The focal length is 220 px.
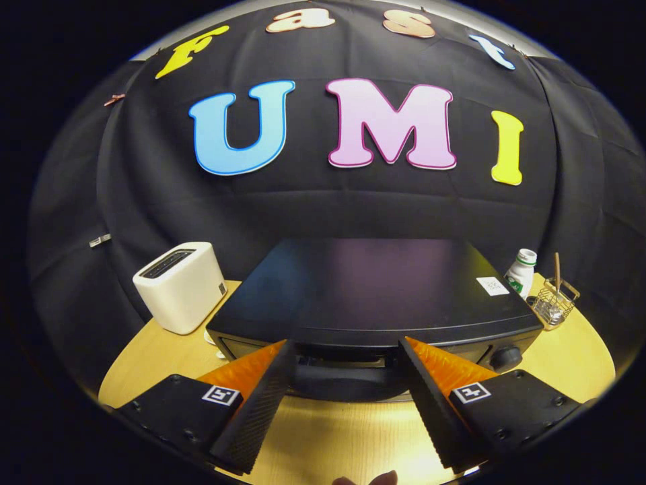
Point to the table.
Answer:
(576,366)

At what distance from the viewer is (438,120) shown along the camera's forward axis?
1.521 ft

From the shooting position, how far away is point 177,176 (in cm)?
57.3

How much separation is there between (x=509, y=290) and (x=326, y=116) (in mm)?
581

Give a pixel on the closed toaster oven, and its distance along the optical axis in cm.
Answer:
[374, 297], 19.6 cm

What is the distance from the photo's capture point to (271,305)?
19.8 cm

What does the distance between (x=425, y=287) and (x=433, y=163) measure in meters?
0.488

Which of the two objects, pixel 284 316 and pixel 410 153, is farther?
pixel 410 153

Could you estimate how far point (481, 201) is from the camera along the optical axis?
55.0 centimetres

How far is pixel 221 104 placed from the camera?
47.6cm

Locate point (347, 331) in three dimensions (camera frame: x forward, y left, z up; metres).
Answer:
(0.159, -0.018, -0.079)

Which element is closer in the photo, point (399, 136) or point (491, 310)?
point (491, 310)

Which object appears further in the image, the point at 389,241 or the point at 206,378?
the point at 389,241

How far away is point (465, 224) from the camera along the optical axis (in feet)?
1.922

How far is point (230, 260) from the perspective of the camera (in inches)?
27.03

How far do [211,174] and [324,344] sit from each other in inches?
24.86

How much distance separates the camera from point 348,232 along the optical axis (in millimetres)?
625

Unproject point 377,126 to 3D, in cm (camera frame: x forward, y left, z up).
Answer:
(49.4, -13.1, 35.4)

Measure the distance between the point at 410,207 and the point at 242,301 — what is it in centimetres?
53.1
